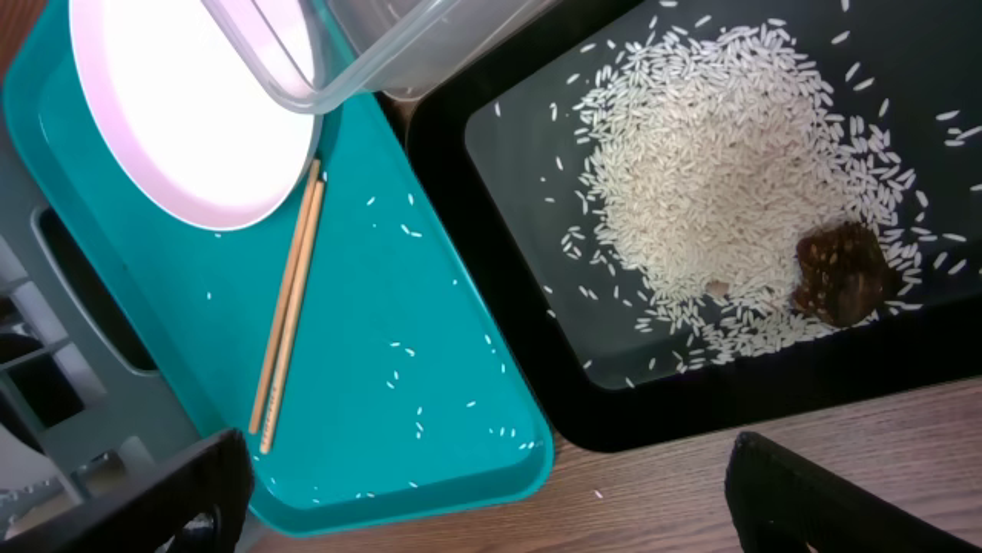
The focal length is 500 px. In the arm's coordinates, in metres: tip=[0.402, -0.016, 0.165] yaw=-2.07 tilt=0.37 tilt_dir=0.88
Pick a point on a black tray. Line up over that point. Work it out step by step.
Black tray: pixel (895, 355)
Spot straight below the gripper: (611, 234)
Offset right in the picture ≈ 0.122 m
Offset up in the picture ≈ -0.038 m
Picture right, in the arm's axes = (cos(yaw), sin(yaw)) = (cos(-2.07), sin(-2.07)) = (-0.479, -0.878)
Picture up, in the arm's axes = (-sin(yaw), cos(yaw)) = (0.878, -0.479)
Move = offset right × picture right + offset up × picture up = 0.122 × (-0.479, -0.878) + (-0.038) × (0.878, -0.479) = (-0.092, -0.089) m
New position = tip + move = (0.402, -0.016) + (-0.092, -0.089) = (0.310, -0.105) m
Distance to move = √((-0.092)² + (-0.089)²) = 0.128 m
Lined up before the move (within 0.02 m)? 0.128 ≥ 0.02, so no
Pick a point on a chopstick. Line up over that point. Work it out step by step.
Chopstick: pixel (315, 163)
Spot straight below the gripper: (611, 234)
Offset right in the picture ≈ -0.171 m
Offset up in the picture ≈ 0.024 m
Picture right, in the arm's axes = (cos(yaw), sin(yaw)) = (cos(-2.07), sin(-2.07)) = (-0.479, -0.878)
Picture up, in the arm's axes = (-sin(yaw), cos(yaw)) = (0.878, -0.479)
Move = offset right × picture right + offset up × picture up = -0.171 × (-0.479, -0.878) + 0.024 × (0.878, -0.479) = (0.103, 0.139) m
New position = tip + move = (0.402, -0.016) + (0.103, 0.139) = (0.505, 0.123) m
Distance to move = √(0.103² + 0.139²) = 0.173 m
Lined up before the move (within 0.02 m)? 0.173 ≥ 0.02, so no
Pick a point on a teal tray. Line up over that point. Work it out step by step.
Teal tray: pixel (349, 475)
Spot straight below the gripper: (611, 234)
Offset right in the picture ≈ -0.176 m
Offset up in the picture ≈ -0.209 m
Picture right, in the arm's axes = (cos(yaw), sin(yaw)) = (cos(-2.07), sin(-2.07)) = (-0.479, -0.878)
Picture up, in the arm's axes = (-sin(yaw), cos(yaw)) = (0.878, -0.479)
Move = offset right × picture right + offset up × picture up = -0.176 × (-0.479, -0.878) + (-0.209) × (0.878, -0.479) = (-0.099, 0.255) m
New position = tip + move = (0.402, -0.016) + (-0.099, 0.255) = (0.303, 0.239) m
Distance to move = √((-0.099)² + 0.255²) = 0.274 m
Lined up before the move (within 0.02 m)? 0.274 ≥ 0.02, so no
